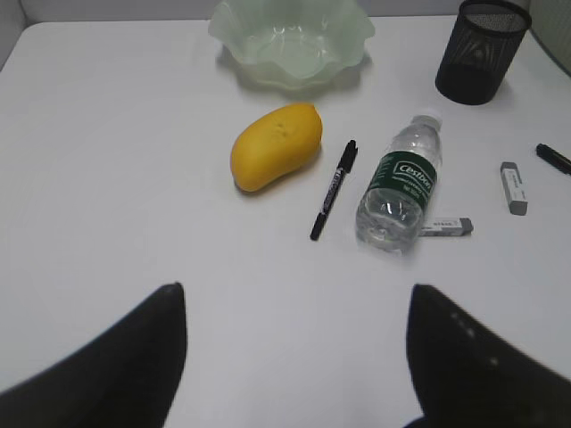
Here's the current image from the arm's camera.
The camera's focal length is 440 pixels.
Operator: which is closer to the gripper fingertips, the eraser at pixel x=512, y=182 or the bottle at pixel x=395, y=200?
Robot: bottle
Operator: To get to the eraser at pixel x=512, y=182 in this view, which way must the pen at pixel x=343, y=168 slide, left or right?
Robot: right
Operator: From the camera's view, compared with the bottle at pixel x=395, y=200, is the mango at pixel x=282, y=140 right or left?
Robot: left
